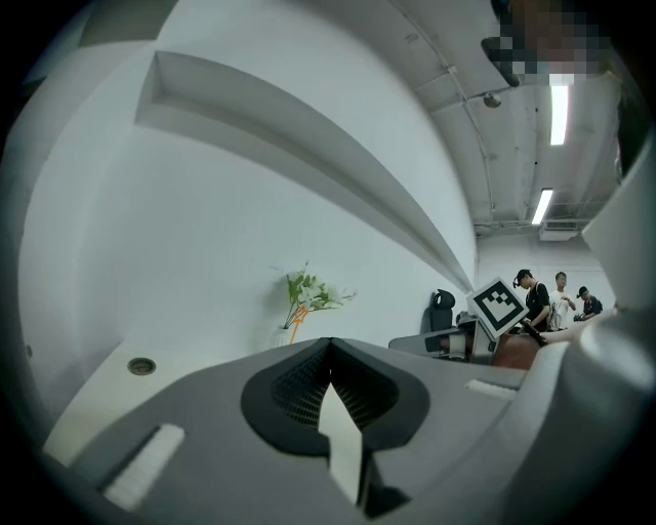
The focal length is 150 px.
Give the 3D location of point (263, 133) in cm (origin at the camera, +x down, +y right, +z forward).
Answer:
(-41.3, -20.6, 39.3)

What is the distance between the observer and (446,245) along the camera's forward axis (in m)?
1.039

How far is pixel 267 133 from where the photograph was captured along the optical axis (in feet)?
1.308

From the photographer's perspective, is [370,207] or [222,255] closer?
[222,255]

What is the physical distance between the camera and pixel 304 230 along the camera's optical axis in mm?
494

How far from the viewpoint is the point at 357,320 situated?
2.114 ft

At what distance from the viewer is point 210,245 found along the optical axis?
0.335 m

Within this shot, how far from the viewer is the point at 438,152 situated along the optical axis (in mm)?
1088

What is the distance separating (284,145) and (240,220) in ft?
0.991

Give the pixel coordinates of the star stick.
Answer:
(297, 321)

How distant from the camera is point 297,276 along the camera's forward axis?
39.3 cm

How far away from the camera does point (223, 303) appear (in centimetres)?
35.4

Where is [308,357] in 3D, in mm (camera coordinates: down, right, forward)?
(55, -11, 80)

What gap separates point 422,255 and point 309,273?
3.172 feet

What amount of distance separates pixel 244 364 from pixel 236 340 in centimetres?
40.3

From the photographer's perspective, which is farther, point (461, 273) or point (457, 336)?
point (461, 273)

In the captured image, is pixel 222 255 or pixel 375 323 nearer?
pixel 222 255

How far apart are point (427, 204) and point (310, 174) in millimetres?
662
